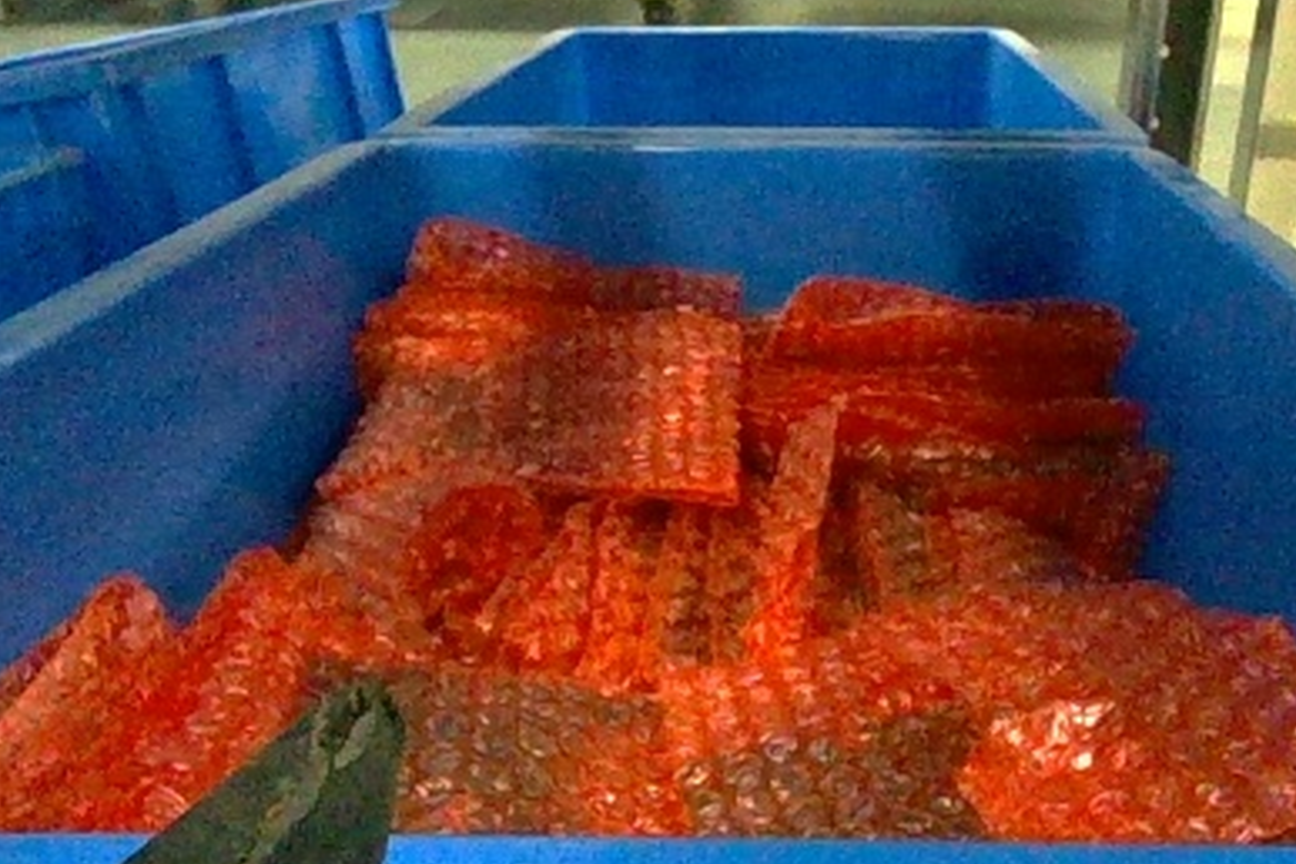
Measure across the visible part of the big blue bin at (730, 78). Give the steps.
Real size: about 35.3 cm
Edge pixels: (491, 74), (1080, 85)
Apparent size = sqrt((1080 - 491)^2 + (85 - 74)^2) = 589 px
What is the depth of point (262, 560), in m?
0.338
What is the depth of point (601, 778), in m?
0.300
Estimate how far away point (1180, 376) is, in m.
0.478
